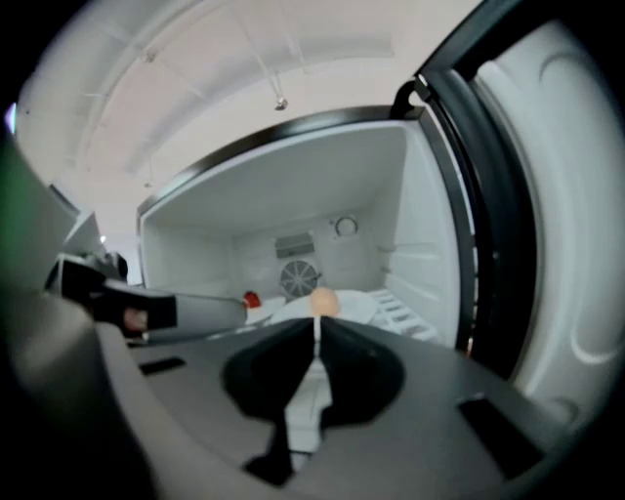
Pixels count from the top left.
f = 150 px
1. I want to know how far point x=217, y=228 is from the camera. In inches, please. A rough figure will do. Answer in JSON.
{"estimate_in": 10}
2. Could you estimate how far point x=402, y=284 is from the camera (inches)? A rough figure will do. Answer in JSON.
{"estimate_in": 7}
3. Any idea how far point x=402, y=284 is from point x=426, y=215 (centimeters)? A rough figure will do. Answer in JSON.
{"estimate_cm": 11}
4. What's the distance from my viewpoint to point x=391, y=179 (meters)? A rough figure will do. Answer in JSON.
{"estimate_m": 0.15}
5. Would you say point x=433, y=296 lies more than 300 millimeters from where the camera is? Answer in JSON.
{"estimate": false}
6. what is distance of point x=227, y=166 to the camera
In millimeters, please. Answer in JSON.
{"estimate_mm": 116}
